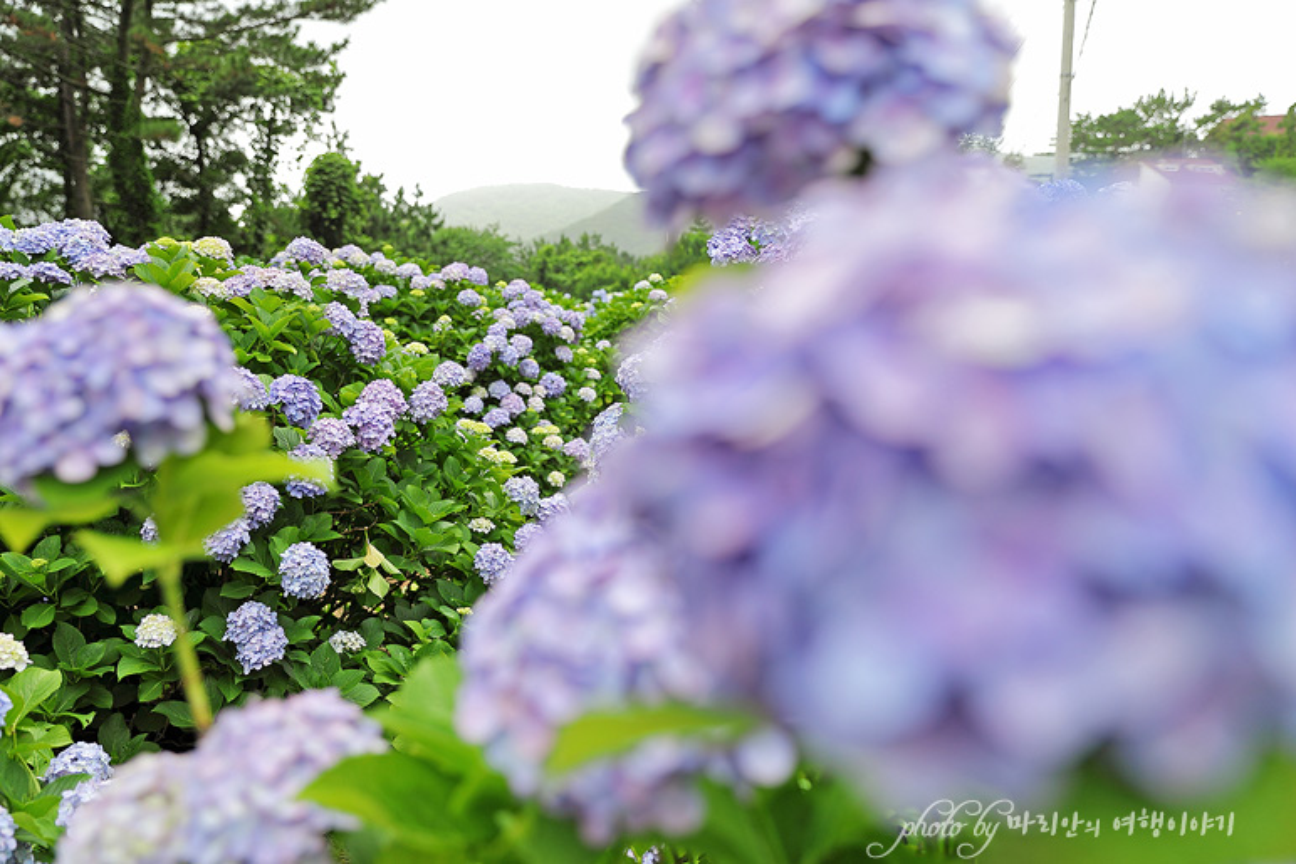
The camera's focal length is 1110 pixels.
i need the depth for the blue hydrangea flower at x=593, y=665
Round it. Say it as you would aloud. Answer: fifty-four centimetres
